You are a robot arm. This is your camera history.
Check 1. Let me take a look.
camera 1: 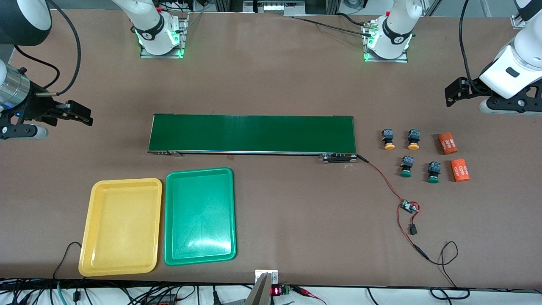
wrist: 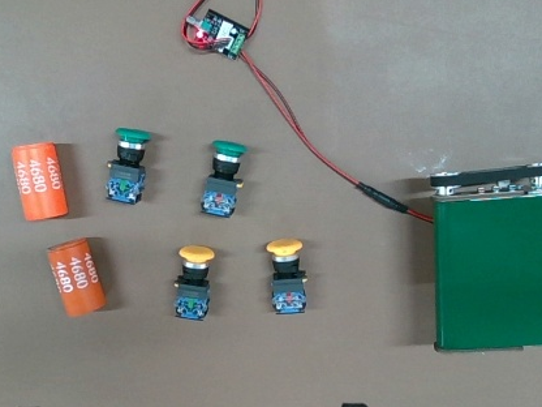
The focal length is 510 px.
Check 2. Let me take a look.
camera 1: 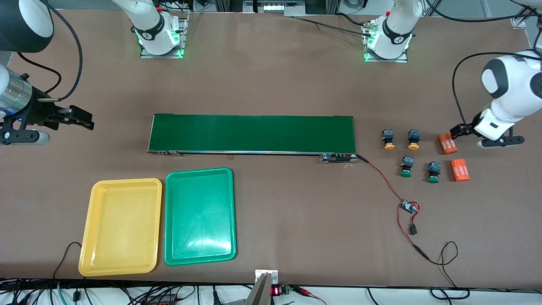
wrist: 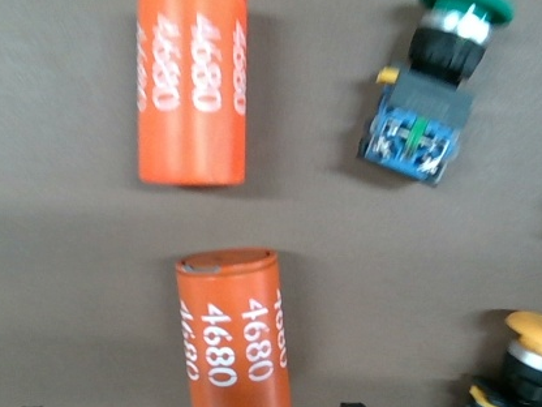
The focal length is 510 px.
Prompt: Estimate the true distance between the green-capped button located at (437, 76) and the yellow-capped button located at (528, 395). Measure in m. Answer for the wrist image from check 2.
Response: Close to 0.14 m.

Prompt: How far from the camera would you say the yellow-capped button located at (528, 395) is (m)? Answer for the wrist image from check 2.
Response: Around 0.22 m.

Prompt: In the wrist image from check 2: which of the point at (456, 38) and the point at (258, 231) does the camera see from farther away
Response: The point at (258, 231) lies farther out.

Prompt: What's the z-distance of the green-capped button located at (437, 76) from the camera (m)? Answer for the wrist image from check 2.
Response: The camera is 0.21 m from the green-capped button located at (437, 76).

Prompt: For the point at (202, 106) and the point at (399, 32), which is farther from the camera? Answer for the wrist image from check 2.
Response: The more distant is the point at (399, 32).

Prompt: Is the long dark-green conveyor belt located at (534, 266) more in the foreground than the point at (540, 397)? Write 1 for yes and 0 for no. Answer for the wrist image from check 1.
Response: 1

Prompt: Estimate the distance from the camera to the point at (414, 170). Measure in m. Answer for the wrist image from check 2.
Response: The point at (414, 170) sits about 0.22 m away.

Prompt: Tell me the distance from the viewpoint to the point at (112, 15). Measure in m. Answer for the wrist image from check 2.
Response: 0.24 m from the camera.

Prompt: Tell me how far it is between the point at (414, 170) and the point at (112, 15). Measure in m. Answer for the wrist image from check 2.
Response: Straight line: 0.15 m.

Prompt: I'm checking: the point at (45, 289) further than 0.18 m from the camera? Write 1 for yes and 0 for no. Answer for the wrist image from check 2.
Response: 1

